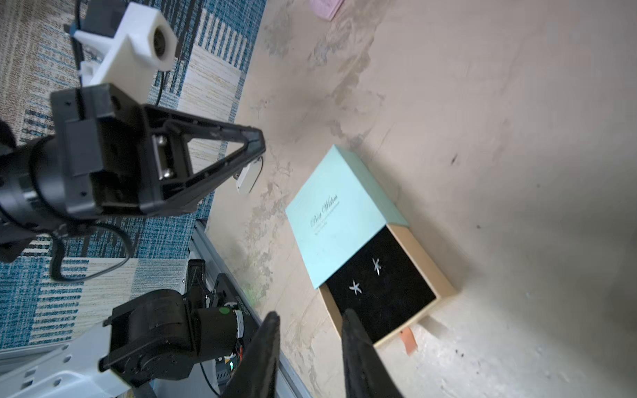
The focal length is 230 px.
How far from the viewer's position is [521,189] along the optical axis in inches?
5.96

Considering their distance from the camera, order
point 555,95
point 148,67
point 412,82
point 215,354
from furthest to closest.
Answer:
point 215,354, point 412,82, point 148,67, point 555,95

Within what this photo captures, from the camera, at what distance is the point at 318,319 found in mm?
248

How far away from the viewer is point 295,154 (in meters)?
0.325

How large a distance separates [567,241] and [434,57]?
0.523 feet

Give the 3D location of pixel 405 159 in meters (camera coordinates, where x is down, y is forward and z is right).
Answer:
(-0.033, 0.209, 0.076)

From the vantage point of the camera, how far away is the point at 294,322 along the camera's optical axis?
0.896 feet

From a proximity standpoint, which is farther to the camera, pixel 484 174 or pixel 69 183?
pixel 484 174

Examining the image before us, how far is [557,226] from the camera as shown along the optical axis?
14.0 cm

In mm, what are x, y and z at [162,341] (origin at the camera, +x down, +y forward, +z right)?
(143, 247, -168)

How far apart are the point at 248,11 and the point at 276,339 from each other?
2.134 feet

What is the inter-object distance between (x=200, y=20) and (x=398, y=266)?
0.585m

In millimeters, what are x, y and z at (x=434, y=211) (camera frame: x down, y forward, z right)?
(9, 185, 89)

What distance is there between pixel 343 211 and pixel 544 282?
0.128 meters

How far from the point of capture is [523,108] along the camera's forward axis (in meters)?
0.157

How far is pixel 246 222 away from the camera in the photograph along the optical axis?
39.4 cm

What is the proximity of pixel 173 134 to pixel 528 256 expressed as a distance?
240 millimetres

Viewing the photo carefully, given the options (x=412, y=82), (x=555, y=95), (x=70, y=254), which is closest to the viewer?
(x=555, y=95)

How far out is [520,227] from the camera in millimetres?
150

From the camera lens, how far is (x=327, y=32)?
12.44 inches

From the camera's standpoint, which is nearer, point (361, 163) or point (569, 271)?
point (569, 271)

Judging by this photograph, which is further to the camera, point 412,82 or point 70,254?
point 70,254

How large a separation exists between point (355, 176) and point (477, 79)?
11.2cm
